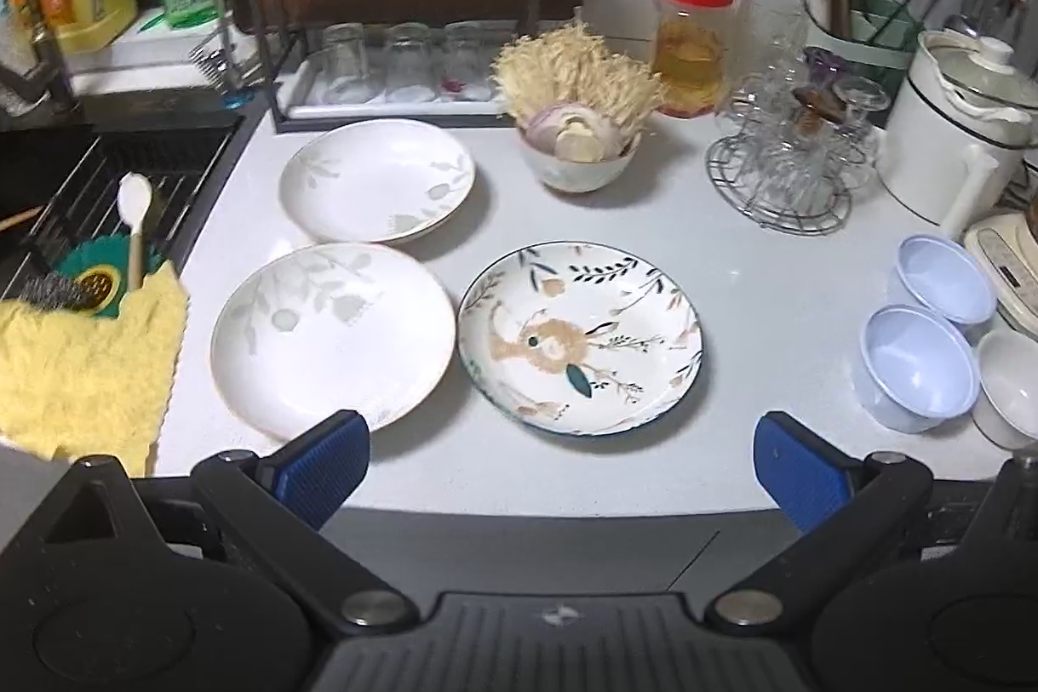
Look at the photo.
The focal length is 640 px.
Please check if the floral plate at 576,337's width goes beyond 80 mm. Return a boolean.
true
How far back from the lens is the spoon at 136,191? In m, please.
0.631 m
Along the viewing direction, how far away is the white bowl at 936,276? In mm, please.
575 mm
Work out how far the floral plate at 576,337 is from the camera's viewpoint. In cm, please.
48.8 cm
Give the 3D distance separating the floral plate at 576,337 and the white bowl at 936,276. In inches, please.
15.2 in
